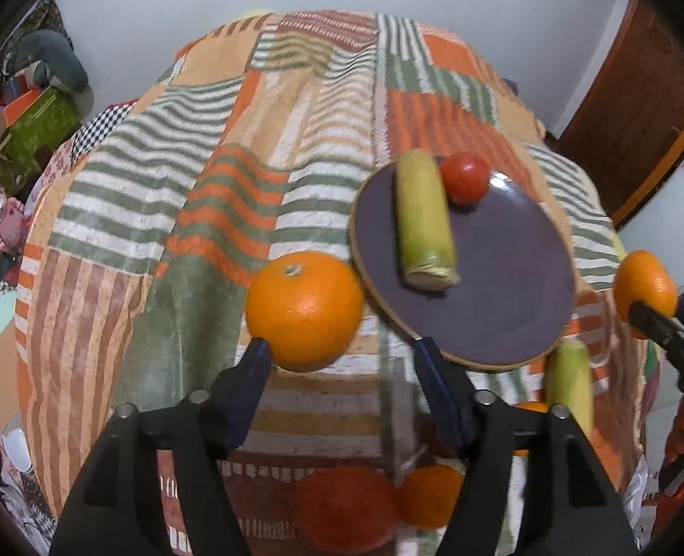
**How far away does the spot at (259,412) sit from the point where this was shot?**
Approximately 13.1 centimetres

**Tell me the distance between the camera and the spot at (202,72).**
Approximately 27.7 centimetres

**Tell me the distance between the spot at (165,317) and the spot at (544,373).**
Approximately 24.5 centimetres

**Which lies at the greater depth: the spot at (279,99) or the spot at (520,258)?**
The spot at (279,99)

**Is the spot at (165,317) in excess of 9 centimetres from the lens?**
Yes

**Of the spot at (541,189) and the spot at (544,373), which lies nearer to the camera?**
The spot at (544,373)

